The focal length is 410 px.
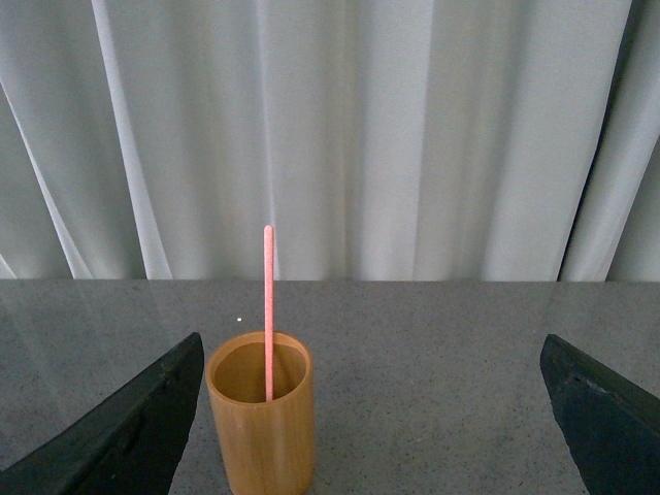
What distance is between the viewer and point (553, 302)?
58.9 centimetres

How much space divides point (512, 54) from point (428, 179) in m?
0.18

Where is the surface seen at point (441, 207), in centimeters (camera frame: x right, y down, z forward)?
(15.8, -6.4, 58.5)

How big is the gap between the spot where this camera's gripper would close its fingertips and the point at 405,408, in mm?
366

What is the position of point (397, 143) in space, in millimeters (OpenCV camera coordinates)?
(87, -142, 535)

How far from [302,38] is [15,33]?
0.33 metres

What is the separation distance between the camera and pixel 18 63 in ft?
1.58

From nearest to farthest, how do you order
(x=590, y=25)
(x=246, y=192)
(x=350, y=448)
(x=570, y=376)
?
(x=570, y=376) → (x=350, y=448) → (x=590, y=25) → (x=246, y=192)

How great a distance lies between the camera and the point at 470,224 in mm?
617

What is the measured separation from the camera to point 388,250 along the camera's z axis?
61.8 cm

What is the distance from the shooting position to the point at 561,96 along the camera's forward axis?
509mm

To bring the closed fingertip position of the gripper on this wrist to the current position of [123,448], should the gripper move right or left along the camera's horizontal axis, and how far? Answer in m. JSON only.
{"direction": "left", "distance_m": 0.043}

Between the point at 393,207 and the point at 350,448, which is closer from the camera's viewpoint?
the point at 350,448

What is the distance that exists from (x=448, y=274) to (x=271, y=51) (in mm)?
410

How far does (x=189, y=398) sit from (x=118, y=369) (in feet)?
1.52

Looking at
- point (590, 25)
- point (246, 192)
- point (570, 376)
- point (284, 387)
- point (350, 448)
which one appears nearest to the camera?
point (570, 376)

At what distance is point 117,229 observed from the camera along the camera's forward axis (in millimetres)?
631

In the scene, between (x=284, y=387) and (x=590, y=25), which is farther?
(x=590, y=25)

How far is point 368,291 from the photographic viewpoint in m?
0.62

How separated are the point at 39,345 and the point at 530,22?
72.4 centimetres

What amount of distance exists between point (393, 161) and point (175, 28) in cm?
31.1

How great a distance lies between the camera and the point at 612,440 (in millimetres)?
77

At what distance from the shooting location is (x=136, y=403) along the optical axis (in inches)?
2.91

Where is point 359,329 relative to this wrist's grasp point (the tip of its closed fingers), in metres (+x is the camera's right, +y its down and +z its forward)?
(0.030, 0.079, 0.442)

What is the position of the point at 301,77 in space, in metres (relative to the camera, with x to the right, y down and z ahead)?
(-0.035, -0.211, 0.494)

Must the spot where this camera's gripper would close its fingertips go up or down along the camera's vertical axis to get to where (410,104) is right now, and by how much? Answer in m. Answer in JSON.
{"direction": "up", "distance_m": 0.206}
